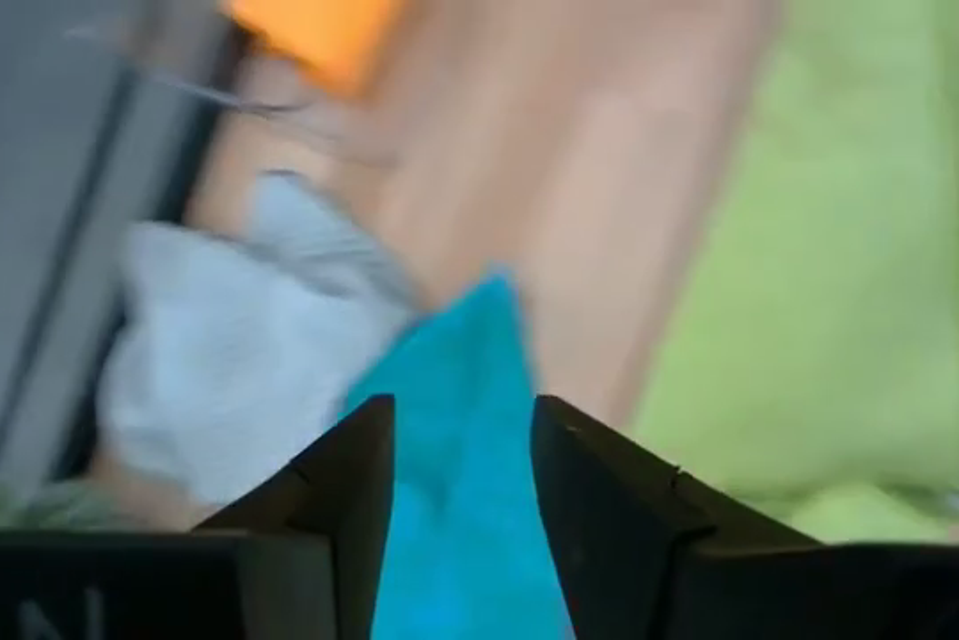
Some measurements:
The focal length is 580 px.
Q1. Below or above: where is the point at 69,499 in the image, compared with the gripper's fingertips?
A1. The point at 69,499 appears below the gripper's fingertips in the image.

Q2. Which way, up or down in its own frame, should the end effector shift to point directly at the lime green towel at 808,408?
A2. In the tool frame, the vertical direction toward the lime green towel at 808,408 is down.

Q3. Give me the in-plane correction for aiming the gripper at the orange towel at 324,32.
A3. 0.063 m to the left and 0.102 m up to line up with the orange towel at 324,32.

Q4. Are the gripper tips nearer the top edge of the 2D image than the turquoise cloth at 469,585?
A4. Yes.

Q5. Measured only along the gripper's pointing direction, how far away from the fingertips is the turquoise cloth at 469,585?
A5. 0.139 m more.

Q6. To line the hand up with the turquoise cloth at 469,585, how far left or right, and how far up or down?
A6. 0.019 m to the right and 0.175 m down.

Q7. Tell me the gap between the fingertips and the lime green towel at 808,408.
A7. Roughly 0.231 m.

